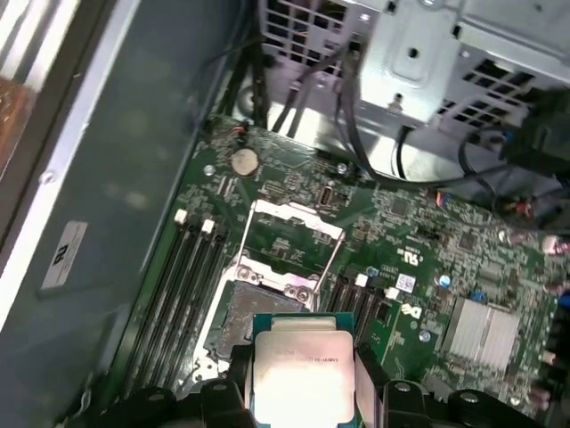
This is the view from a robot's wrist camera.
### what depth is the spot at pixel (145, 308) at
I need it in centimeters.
The depth is 25.8 cm.

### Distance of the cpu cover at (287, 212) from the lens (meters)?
The depth is 0.268 m.

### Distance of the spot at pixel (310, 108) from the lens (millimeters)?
Estimated at 290 mm.

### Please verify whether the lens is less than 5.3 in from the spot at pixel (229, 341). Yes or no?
no

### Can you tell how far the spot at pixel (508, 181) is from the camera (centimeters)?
28.1 cm from the camera.

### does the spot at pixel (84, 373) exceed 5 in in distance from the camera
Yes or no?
yes

